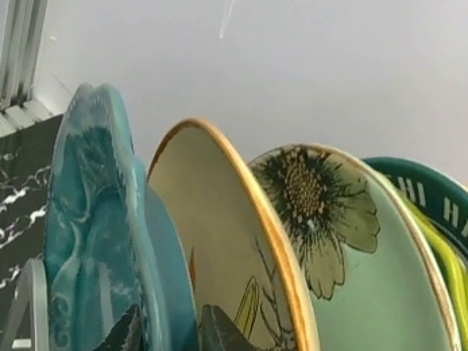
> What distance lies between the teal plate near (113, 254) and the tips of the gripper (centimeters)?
8.4 cm.
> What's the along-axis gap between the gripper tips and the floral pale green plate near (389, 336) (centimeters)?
1.4 cm.
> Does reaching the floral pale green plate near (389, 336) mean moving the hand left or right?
Right.
